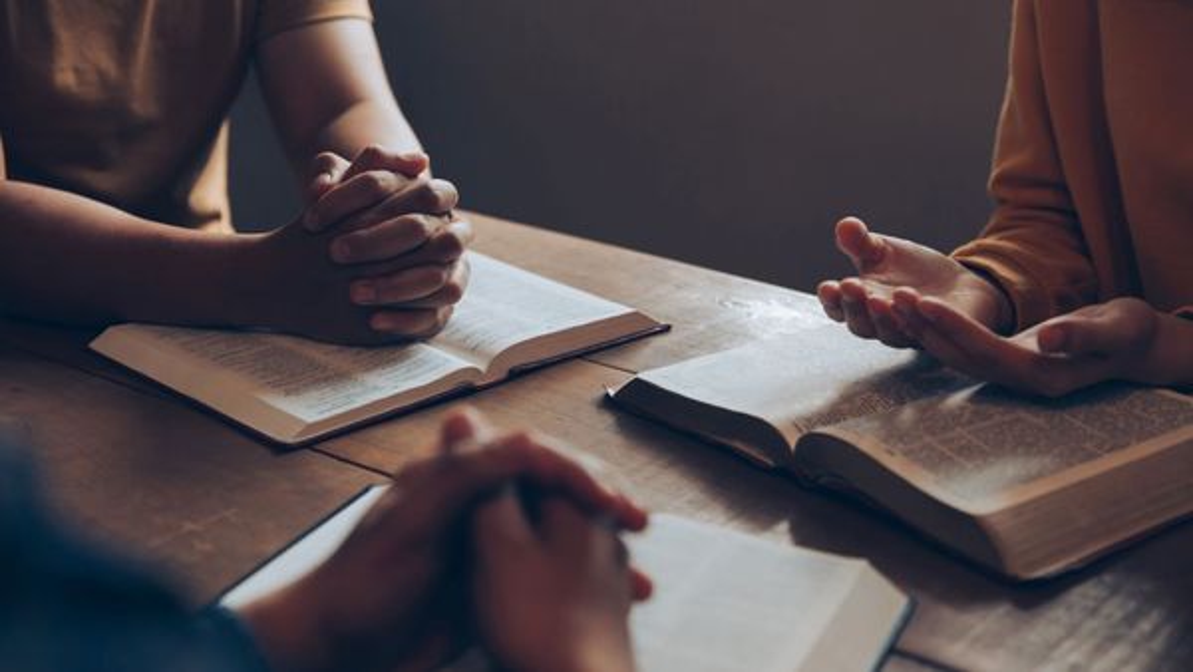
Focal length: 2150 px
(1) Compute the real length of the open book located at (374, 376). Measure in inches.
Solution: about 11.0 inches
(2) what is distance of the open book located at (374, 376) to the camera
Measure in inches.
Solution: about 40.8 inches
